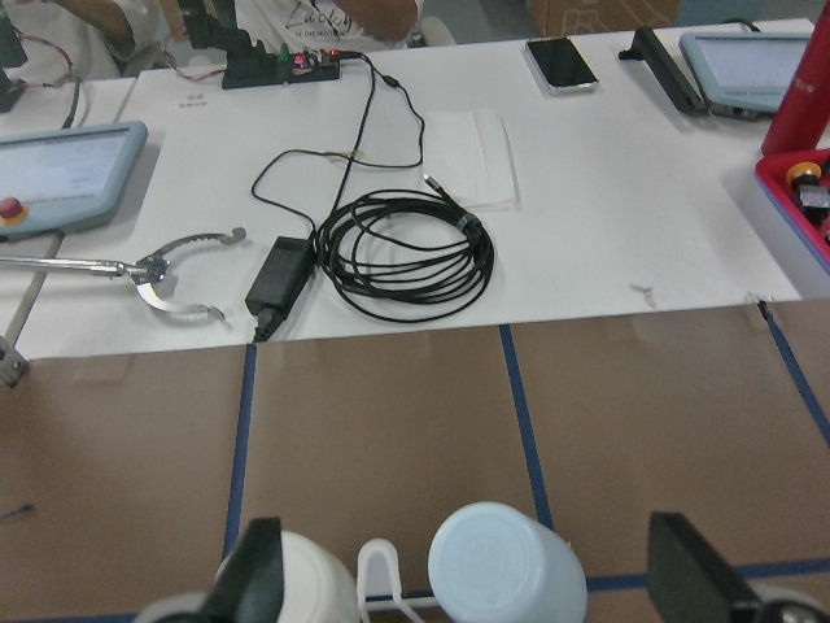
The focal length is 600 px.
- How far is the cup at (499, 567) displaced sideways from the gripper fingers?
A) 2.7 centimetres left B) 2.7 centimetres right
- B)
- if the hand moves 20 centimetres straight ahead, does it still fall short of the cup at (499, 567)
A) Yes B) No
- B)
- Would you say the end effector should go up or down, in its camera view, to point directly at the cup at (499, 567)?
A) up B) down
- B)
